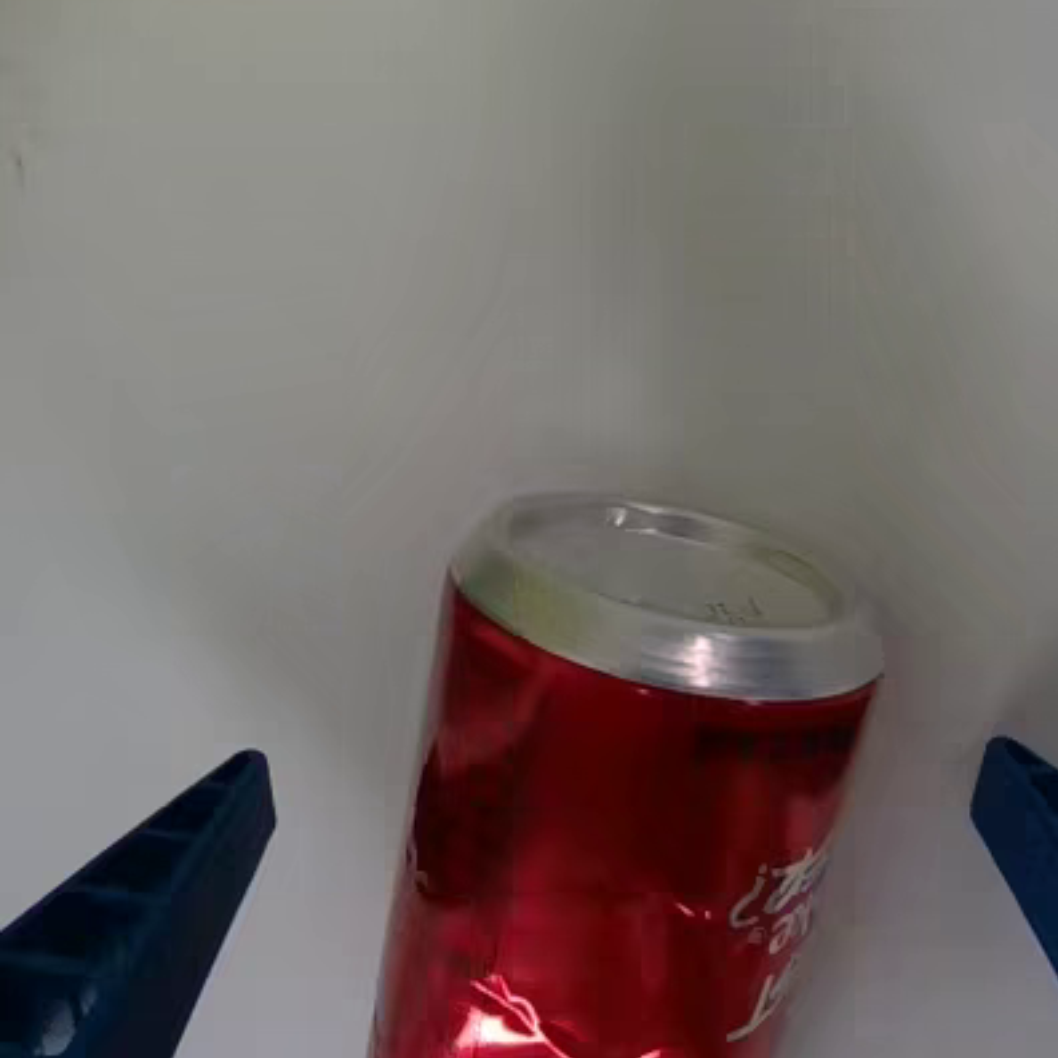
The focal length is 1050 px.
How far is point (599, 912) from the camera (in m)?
0.109
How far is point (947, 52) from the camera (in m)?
0.132
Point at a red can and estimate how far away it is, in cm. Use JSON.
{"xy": [629, 920], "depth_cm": 10.9}
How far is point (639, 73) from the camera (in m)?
0.147
